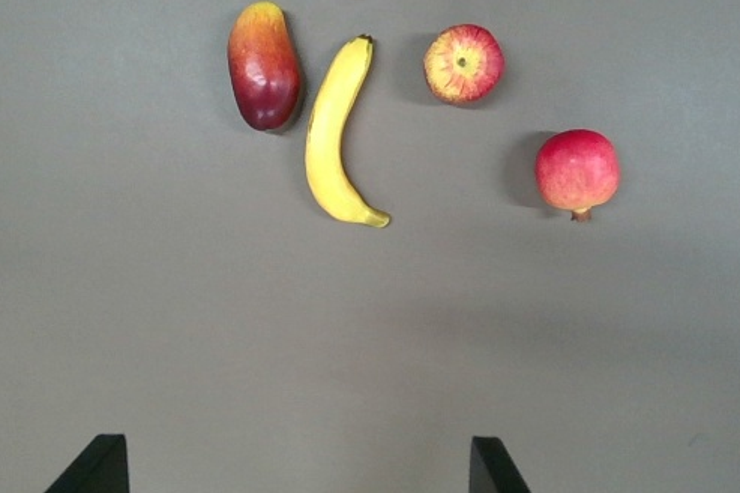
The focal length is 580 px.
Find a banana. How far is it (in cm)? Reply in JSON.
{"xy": [335, 194], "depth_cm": 58.9}
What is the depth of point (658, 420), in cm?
63.5
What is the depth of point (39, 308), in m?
0.68
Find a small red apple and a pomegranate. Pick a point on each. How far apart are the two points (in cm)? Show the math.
Small red apple: pixel (466, 56), depth ~ 52.3 cm
Pomegranate: pixel (578, 173), depth ~ 52.8 cm
Offset in the image plane ~ 14.8 cm
Depth offset = 52.8 - 52.3 = 0.5 cm
Total distance = sqrt(offset in the image plane**2 + depth offset**2) = sqrt(14.8**2 + 0.5**2) = 14.8 cm
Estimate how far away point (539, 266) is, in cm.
61.6
